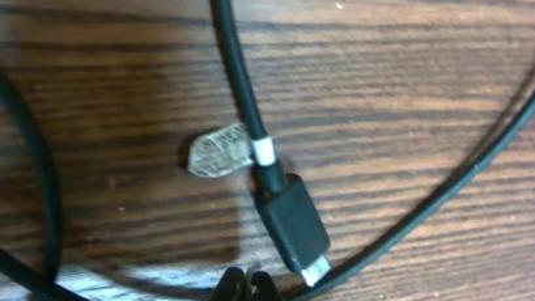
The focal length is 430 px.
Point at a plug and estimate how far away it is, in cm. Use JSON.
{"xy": [287, 211], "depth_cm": 9.7}
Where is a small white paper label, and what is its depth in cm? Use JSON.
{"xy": [220, 148], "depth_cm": 9.1}
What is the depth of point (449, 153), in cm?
11.6
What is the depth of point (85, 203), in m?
0.090
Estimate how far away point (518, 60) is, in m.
0.113
